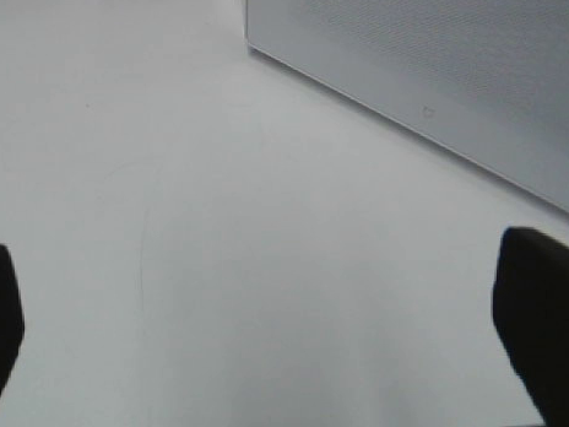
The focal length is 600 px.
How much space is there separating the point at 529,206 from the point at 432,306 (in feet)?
0.38

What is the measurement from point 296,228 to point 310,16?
0.16m

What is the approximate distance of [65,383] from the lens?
369 mm

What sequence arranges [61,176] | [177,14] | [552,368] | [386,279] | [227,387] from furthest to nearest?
1. [177,14]
2. [61,176]
3. [386,279]
4. [227,387]
5. [552,368]

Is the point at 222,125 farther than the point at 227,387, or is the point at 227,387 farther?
the point at 222,125

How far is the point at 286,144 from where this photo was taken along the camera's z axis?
48.4cm

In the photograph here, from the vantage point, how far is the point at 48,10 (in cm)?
57.1

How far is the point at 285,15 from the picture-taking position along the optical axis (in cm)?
46.6

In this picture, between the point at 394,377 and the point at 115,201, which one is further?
the point at 115,201

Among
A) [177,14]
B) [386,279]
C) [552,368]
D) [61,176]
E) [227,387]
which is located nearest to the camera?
[552,368]

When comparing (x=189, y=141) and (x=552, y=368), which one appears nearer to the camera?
(x=552, y=368)

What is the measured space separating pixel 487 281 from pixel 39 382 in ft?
0.96

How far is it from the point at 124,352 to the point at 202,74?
0.26m

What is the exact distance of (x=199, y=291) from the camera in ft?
1.33

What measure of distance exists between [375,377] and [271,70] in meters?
0.28

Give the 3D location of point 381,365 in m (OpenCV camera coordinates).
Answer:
(0.059, 0.092, 0.385)

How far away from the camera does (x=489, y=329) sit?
15.84 inches

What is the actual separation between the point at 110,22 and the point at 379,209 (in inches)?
12.53

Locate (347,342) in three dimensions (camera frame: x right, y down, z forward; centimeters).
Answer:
(3.9, 8.0, 39.2)

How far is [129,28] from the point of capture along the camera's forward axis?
0.56 m

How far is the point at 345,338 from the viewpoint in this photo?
393 mm

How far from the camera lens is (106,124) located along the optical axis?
0.49 m

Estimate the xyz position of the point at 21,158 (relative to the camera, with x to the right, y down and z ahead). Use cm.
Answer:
(-20.5, -4.2, 46.4)
